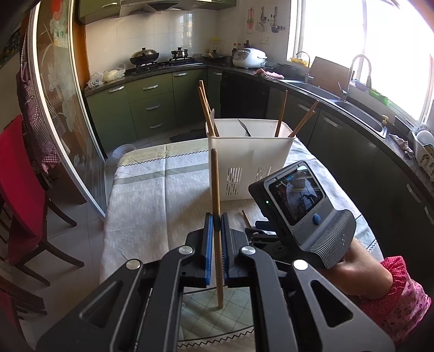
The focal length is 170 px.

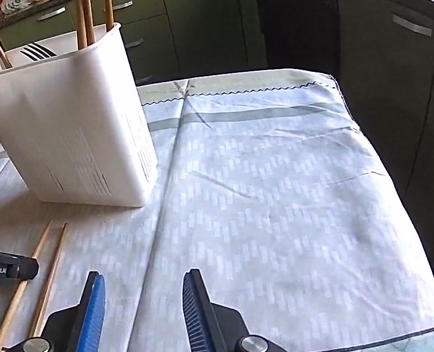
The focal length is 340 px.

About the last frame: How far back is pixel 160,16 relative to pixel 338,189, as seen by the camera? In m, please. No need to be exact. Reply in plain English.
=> 1.32 m, approximately.
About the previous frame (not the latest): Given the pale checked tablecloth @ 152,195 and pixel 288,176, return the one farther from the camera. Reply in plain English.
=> The pale checked tablecloth @ 152,195 is deeper.
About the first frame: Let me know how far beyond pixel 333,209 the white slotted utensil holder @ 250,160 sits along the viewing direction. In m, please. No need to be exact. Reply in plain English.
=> Close to 0.10 m.
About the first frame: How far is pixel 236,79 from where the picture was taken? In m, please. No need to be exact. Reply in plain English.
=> I'd estimate 1.23 m.
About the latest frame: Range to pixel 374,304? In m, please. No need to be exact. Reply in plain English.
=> Estimated at 0.21 m.
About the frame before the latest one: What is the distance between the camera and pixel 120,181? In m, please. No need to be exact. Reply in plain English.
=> Roughly 0.38 m from the viewpoint.
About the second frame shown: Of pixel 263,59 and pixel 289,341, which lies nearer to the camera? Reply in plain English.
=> Pretty sure it's pixel 289,341.
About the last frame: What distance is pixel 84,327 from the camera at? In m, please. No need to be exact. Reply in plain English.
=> Its depth is about 0.08 m.
